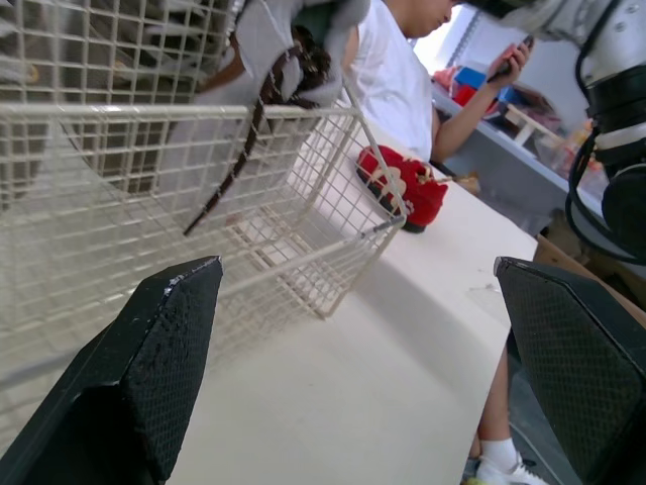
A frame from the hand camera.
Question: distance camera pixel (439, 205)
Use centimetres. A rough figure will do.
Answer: 49 cm

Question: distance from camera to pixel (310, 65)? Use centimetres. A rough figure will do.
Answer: 20 cm

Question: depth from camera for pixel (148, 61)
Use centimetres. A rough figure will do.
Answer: 23 cm

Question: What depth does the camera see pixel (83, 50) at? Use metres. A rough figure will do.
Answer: 0.20 m

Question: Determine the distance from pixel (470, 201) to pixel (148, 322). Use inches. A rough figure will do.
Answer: 27 in

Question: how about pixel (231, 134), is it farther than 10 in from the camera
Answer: No

